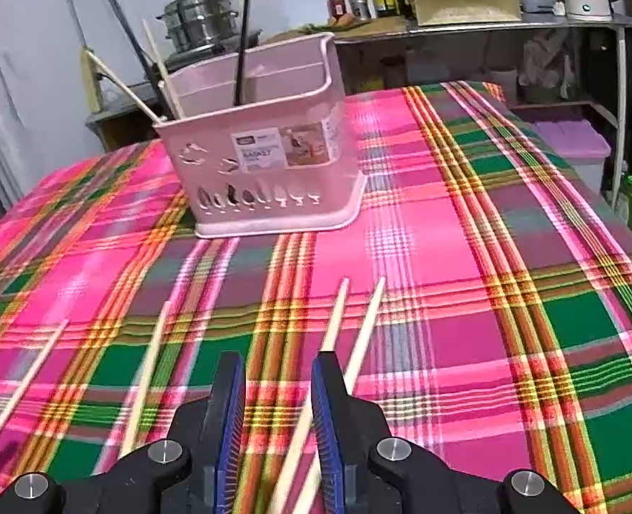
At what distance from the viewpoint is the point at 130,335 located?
28.6 centimetres

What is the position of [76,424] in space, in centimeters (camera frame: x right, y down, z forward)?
(-14.3, 10.3, 22.5)

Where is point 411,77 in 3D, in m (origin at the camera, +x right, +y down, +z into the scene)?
(0.347, -0.630, 1.443)

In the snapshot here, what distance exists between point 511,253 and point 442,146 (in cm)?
19.3

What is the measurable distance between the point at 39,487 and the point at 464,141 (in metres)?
0.45

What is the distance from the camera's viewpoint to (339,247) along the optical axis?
0.32m

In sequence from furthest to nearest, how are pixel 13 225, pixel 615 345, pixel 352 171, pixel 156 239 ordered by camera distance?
pixel 13 225
pixel 156 239
pixel 352 171
pixel 615 345

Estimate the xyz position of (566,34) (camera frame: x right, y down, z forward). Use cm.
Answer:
(88.3, -75.4, 119.5)

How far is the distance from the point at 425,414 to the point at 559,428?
0.07 m

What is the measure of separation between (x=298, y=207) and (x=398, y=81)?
1.29 meters

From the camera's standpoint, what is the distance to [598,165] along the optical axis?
1156mm

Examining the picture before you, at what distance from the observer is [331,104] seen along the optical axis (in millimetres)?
308

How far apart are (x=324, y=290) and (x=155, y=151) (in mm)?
484

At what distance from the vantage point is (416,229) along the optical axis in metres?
0.32

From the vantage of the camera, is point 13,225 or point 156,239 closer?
point 156,239

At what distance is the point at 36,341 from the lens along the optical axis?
302 mm

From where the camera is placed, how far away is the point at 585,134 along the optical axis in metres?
1.24

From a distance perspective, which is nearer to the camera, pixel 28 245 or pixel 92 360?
pixel 92 360

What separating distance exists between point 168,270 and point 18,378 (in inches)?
6.00

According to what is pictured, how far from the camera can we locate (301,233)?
35.1 centimetres

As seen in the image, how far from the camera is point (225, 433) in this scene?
0.09 meters

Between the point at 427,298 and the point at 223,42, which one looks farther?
the point at 223,42

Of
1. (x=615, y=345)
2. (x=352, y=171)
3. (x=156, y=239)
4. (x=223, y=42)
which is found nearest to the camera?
(x=615, y=345)
